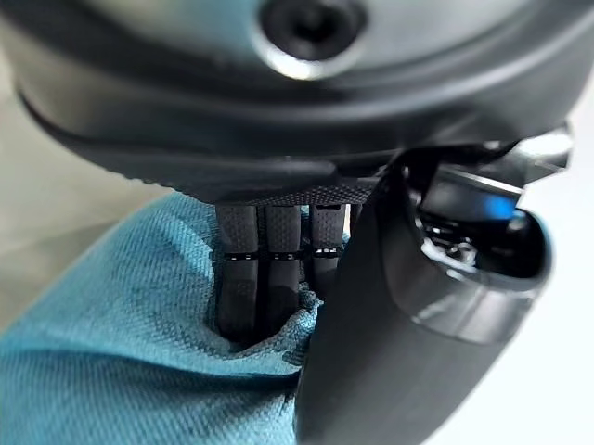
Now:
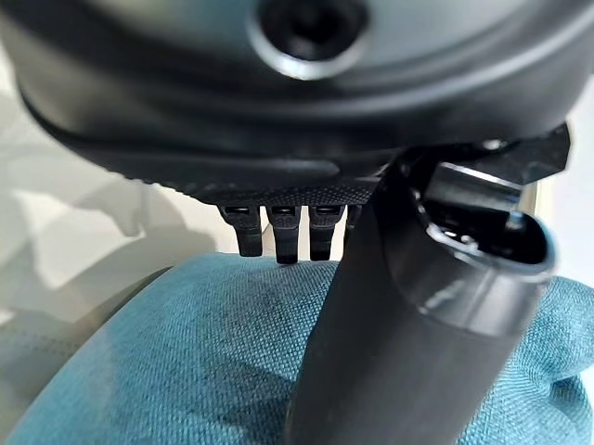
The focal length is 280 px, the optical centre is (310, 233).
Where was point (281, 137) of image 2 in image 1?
on the gripper
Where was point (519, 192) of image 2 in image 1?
on the gripper
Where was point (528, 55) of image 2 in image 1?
on the gripper
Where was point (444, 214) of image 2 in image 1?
on the gripper
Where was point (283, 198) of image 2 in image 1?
on the gripper
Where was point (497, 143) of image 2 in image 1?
on the gripper
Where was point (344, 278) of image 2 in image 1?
on the gripper
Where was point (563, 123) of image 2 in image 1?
on the gripper
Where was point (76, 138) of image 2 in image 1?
on the gripper
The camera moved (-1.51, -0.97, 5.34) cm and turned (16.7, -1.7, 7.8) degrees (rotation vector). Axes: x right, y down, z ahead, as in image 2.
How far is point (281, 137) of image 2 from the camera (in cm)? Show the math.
Match in image 1: it moves with the camera, so can't triangulate
Estimated depth ≈ 5.0 cm
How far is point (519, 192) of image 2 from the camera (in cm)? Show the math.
Match in image 1: it moves with the camera, so can't triangulate
Estimated depth ≈ 5.8 cm
